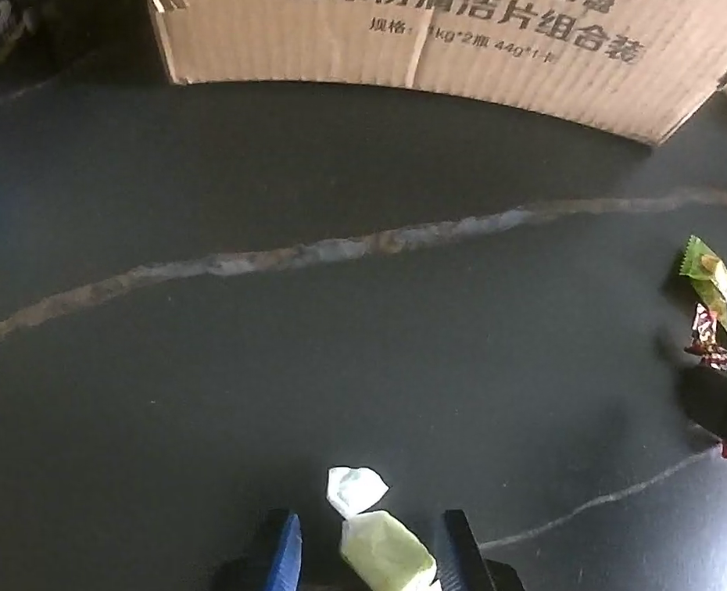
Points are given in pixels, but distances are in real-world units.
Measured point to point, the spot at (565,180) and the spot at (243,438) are 16.2 centimetres apart.
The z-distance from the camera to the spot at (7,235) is 15.6 centimetres.
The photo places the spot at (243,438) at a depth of 13.4 centimetres.
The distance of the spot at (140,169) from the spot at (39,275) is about 5.6 centimetres.
